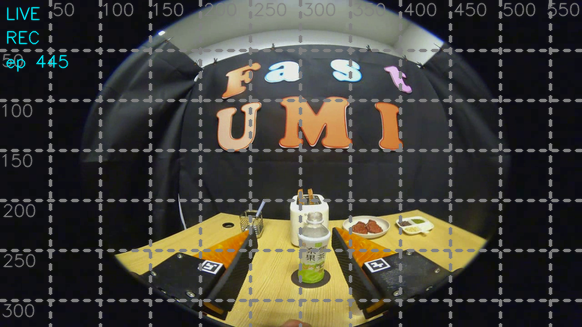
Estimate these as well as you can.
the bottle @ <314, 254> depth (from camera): 20 centimeters
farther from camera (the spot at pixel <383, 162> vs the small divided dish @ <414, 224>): the spot at pixel <383, 162>
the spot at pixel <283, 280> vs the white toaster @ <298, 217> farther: the white toaster @ <298, 217>
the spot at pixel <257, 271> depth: 25 centimeters
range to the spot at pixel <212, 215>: 74 centimeters
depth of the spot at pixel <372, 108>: 63 centimeters
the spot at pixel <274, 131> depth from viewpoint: 69 centimeters
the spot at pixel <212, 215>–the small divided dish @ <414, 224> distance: 101 centimeters
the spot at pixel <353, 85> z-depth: 65 centimeters
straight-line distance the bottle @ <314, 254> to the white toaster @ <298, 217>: 20 centimeters
